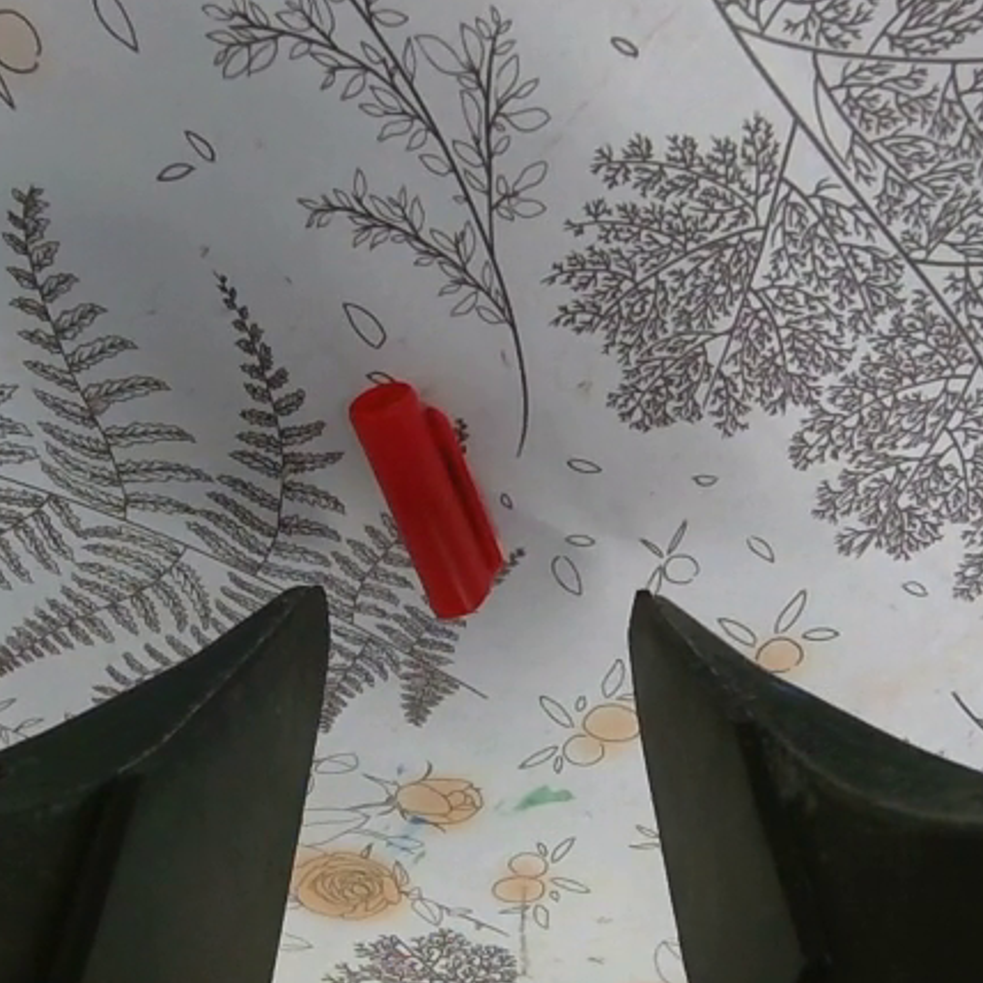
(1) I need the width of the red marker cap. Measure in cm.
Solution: roughly 1.4 centimeters
